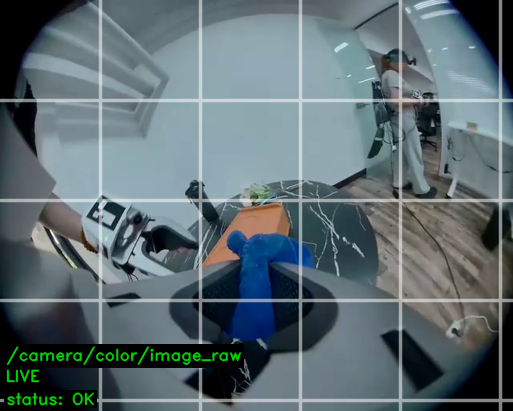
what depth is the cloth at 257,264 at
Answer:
About 3.9 in.
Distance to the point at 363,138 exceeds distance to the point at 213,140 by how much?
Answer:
About 6.9 in.
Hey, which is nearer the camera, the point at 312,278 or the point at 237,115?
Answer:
The point at 312,278.
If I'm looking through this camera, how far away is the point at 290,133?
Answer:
About 45.1 in.
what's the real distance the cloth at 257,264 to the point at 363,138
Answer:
About 81.6 in.
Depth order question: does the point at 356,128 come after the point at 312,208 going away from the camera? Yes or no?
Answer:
Yes.
